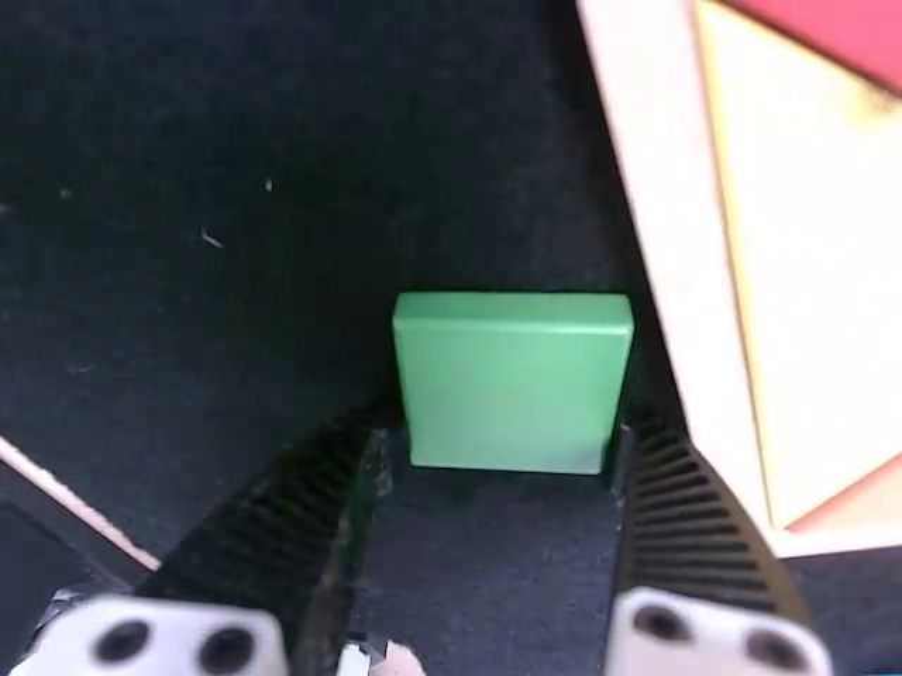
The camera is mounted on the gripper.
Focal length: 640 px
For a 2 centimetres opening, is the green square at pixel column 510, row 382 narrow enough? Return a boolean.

False

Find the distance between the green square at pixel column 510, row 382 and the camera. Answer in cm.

Approximately 10.5 centimetres.

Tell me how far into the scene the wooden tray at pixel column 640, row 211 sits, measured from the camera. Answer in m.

Approximately 0.081 metres.

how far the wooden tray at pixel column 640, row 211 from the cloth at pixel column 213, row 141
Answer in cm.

Approximately 5.8 centimetres.

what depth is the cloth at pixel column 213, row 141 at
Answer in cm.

Approximately 8.8 centimetres.

